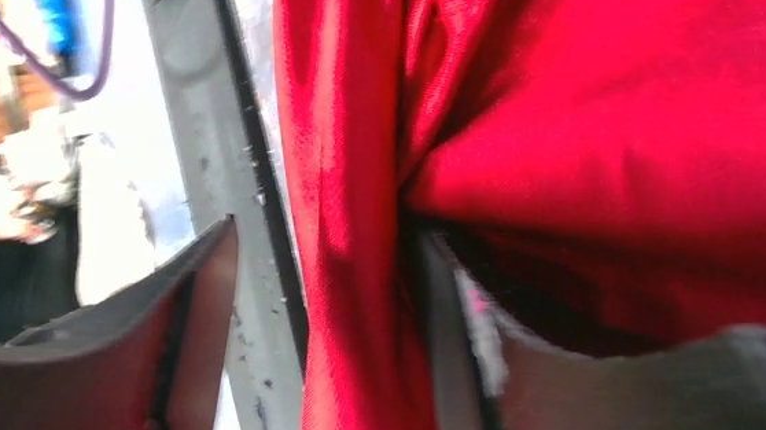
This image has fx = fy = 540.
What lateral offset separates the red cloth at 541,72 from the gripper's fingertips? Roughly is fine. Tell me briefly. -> Just about 45 mm to the right.
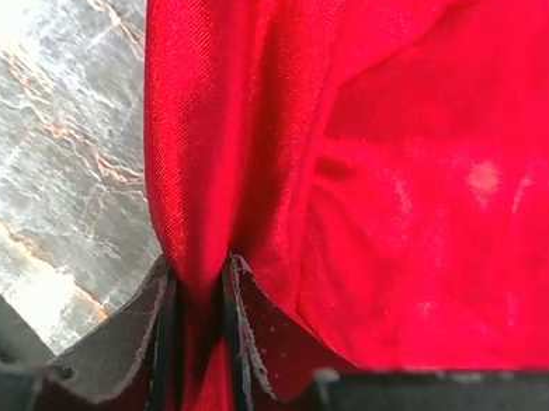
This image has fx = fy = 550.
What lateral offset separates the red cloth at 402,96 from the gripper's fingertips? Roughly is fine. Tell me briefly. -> Just about 56 mm to the right.
